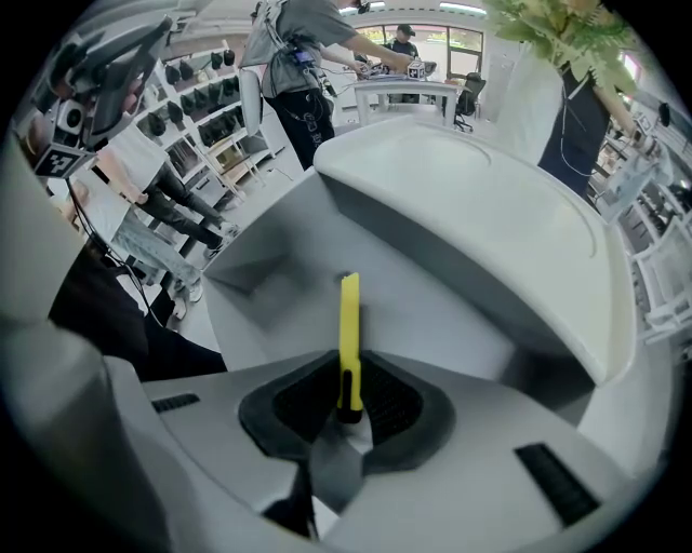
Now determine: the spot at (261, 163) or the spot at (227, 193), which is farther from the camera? the spot at (261, 163)
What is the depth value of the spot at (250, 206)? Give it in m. 1.51 meters
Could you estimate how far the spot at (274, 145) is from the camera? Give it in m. 2.11 meters
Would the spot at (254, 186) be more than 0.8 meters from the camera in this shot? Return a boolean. true
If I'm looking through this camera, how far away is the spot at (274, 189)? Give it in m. 1.61 meters
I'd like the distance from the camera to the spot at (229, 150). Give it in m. 1.56 meters
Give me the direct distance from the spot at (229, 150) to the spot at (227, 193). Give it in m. 0.67 meters
